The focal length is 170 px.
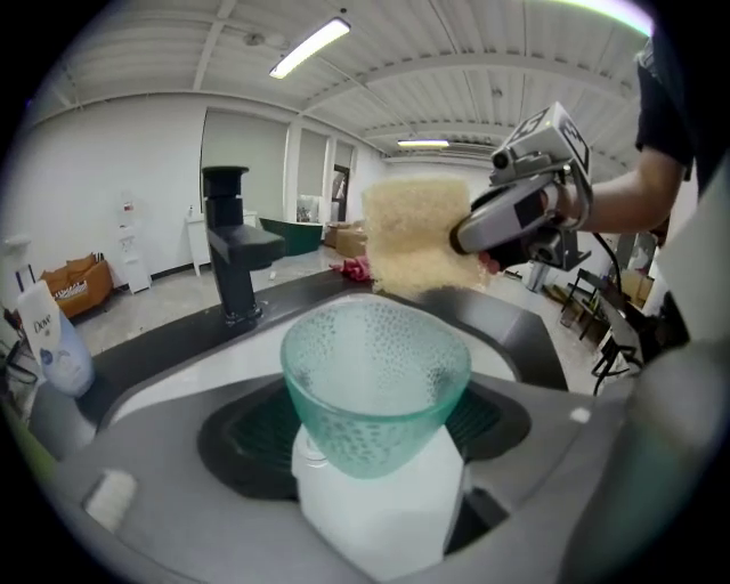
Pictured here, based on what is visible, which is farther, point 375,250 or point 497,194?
point 497,194

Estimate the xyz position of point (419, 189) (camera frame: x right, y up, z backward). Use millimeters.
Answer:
(34, 67, -105)

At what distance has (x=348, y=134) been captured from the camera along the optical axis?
3.330 meters

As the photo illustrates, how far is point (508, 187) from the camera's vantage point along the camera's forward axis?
127 mm

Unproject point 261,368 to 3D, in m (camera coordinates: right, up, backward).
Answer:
(-0.119, -0.089, -0.163)

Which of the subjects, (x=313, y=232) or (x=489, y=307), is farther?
(x=313, y=232)

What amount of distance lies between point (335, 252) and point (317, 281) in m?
3.267

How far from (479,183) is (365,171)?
3.035 meters

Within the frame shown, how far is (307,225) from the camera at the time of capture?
2995mm

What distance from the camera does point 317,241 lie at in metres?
3.386

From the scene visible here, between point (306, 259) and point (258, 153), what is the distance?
2175 millimetres

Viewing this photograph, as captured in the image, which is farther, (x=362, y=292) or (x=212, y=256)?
(x=362, y=292)

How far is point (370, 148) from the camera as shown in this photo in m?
4.030

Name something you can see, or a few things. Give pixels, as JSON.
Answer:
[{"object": "cup", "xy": [375, 383]}]

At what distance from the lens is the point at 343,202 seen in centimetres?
444.7

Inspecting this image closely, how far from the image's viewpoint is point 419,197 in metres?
0.106

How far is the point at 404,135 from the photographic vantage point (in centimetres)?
297.0

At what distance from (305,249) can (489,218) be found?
343.3 cm
